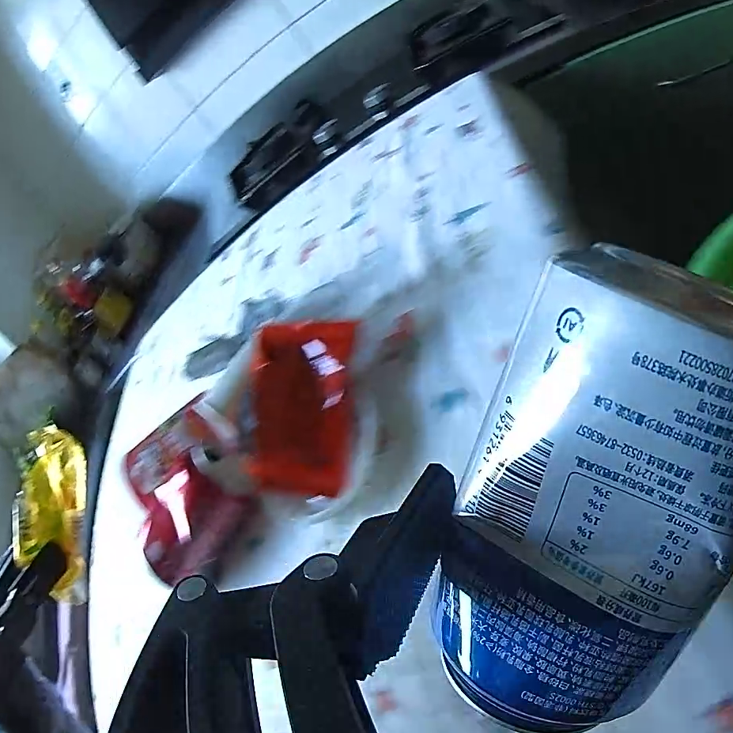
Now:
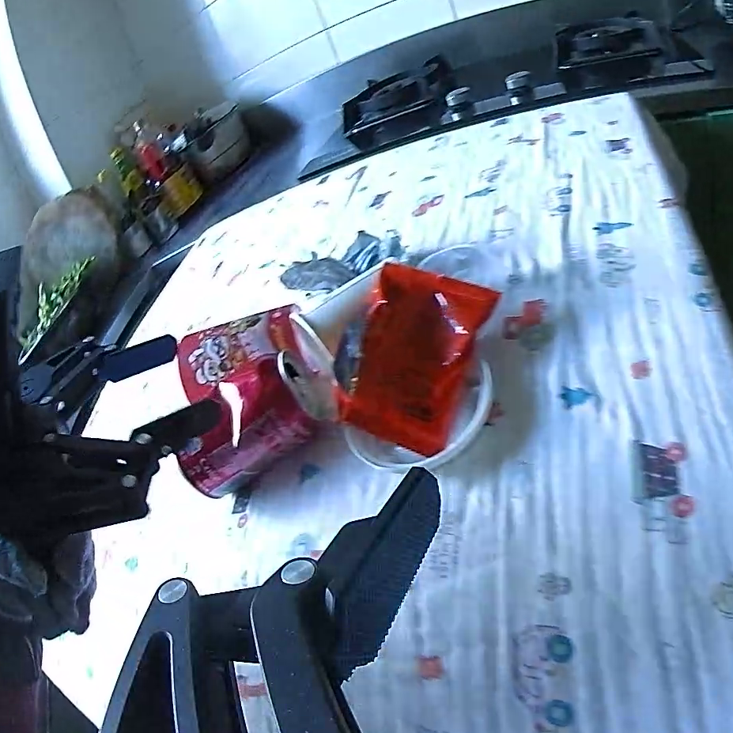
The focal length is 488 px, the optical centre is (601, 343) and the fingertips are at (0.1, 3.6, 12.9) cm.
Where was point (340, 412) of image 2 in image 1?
[256, 482]
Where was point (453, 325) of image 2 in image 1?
[325, 367]
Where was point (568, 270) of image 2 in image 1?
[432, 271]
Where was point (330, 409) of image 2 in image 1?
[249, 481]
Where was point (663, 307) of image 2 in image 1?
[518, 281]
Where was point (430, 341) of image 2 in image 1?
[313, 390]
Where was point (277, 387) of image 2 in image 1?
[199, 477]
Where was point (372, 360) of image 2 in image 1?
[268, 424]
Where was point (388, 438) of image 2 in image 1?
[299, 493]
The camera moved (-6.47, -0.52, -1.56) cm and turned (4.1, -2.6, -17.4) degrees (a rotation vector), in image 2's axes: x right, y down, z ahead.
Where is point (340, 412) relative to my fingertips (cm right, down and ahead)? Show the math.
In image 1: (256, 482)
Lens distortion: too large to triangulate
Depth ≈ 25.1 cm
Right of the camera ≈ -15.1 cm
Down from the camera ≈ 4.0 cm
From the fingertips = (right, down, depth) - fingertips = (-15.1, 4.0, 25.1) - (0.1, 3.6, 12.9) = (-15.2, 0.4, 12.2) cm
If I closed now, would that point be between the fingertips? no
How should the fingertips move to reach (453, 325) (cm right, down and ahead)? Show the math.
In image 1: (325, 367)
Lens distortion: too large to triangulate
Depth ≈ 28.7 cm
Right of the camera ≈ -9.0 cm
Down from the camera ≈ -1.1 cm
From the fingertips = (right, down, depth) - fingertips = (-9.0, -1.1, 28.7) - (0.1, 3.6, 12.9) = (-9.1, -4.7, 15.8) cm
If I closed now, would that point be between the fingertips? no
